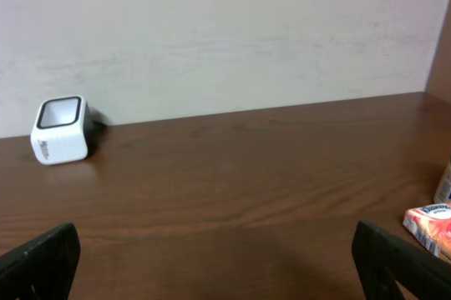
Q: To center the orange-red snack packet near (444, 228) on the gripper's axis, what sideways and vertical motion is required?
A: To center the orange-red snack packet near (444, 228) on the tool axis, the gripper moves 229 mm to the right and 111 mm down.
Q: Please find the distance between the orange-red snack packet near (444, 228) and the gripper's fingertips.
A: Around 290 mm to the orange-red snack packet near (444, 228).
